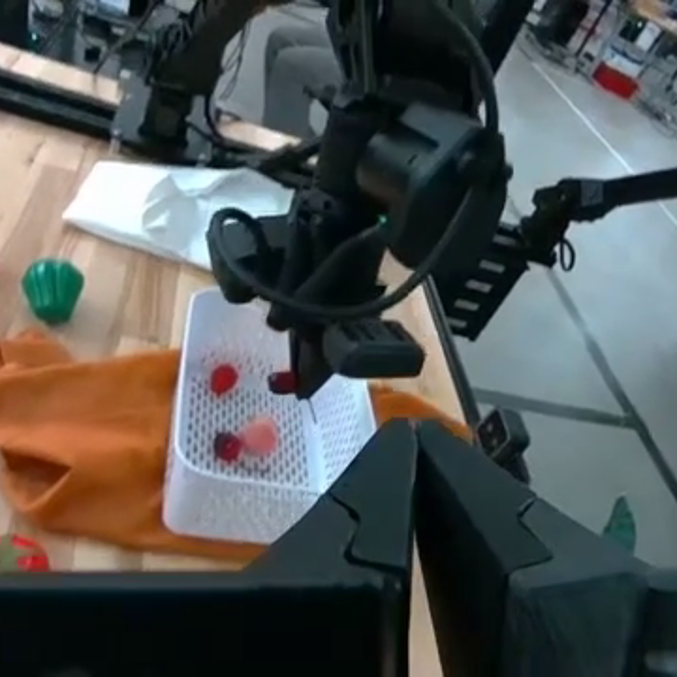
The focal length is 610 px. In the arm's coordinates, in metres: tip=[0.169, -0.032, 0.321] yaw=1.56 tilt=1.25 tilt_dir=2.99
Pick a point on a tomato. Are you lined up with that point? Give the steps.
Tomato: pixel (6, 553)
Spot straight below the gripper: below the image
Gap right in the image ≈ -0.115 m
Gap up in the image ≈ 0.115 m
Image right, in the arm's axes = (cos(yaw), sin(yaw)) = (cos(1.56), sin(1.56)) = (0.011, 1.000)
Image up, in the arm's axes = (-sin(yaw), cos(yaw)) = (-1.000, 0.011)
Move = gap right × image right + gap up × image up = -0.115 × (0.011, 1.000) + 0.115 × (-1.000, 0.011) = (-0.116, -0.114) m
Goal = tip + move = (0.169, -0.032) + (-0.116, -0.114) = (0.053, -0.146) m
Distance to move = √((-0.116)² + (-0.114)²) = 0.163 m
Lined up (within 0.02 m)? 0.163 ≥ 0.02, so no
